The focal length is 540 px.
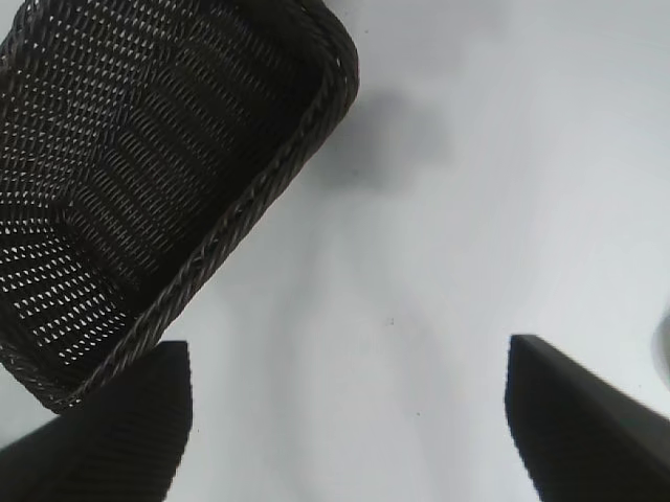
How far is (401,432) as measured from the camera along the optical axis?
333mm

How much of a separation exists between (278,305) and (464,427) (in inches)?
5.41

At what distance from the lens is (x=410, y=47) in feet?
1.08

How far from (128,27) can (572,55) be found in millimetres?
266

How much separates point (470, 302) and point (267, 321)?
0.13m

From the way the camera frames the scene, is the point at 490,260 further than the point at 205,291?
No

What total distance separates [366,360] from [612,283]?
148 millimetres

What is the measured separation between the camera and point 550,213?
0.31 m

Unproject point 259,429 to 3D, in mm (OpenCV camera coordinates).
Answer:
(-53, 128, 361)

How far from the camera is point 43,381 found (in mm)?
317

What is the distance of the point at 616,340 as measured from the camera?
0.30 metres

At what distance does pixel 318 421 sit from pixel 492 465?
0.11m

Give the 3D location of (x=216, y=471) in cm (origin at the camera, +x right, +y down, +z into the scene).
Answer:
(-8.4, 15.9, 37.0)

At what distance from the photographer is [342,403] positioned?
1.128 ft

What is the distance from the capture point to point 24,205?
1.194 feet

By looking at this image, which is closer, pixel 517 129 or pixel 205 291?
pixel 517 129

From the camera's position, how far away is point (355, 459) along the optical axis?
0.34m

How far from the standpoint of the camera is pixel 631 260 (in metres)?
0.29

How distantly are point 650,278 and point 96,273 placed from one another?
0.35 metres

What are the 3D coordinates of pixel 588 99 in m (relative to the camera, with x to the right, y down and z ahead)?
(0.138, -0.077, 0.300)
